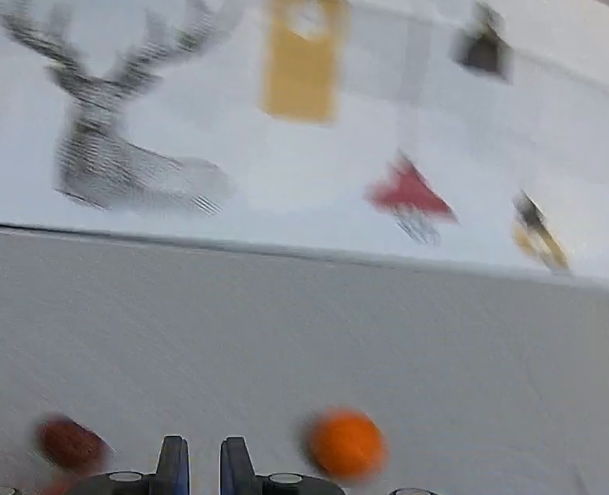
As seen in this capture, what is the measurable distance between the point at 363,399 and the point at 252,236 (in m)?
0.138

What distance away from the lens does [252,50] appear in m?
0.448

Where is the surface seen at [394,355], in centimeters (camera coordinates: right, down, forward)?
(5.9, 6.8, 37.0)

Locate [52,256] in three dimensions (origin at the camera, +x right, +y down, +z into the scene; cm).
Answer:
(-15.2, 0.4, 33.5)

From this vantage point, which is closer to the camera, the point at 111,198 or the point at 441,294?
the point at 111,198

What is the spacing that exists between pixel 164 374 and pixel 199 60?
253 mm

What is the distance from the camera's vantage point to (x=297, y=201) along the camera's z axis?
0.443 m

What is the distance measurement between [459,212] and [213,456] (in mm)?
316

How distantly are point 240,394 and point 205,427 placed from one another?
0.030 meters

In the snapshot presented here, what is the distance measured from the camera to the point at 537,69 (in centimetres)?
52.6

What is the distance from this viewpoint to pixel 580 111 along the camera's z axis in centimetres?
55.4

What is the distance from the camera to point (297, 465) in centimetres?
29.2

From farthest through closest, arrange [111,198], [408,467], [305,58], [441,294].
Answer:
[305,58], [441,294], [111,198], [408,467]

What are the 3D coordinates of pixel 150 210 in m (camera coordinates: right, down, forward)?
(-0.104, -0.026, 0.389)

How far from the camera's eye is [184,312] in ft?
1.117

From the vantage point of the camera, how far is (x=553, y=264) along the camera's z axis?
50.7 cm

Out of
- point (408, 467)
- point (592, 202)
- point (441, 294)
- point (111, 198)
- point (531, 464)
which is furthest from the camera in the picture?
point (592, 202)

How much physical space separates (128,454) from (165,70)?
0.291 meters

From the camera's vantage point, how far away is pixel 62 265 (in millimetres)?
333

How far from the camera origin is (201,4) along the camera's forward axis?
43.0 cm

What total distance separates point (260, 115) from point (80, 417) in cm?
27.5

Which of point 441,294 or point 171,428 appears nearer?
point 171,428

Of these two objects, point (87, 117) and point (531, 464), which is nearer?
point (531, 464)
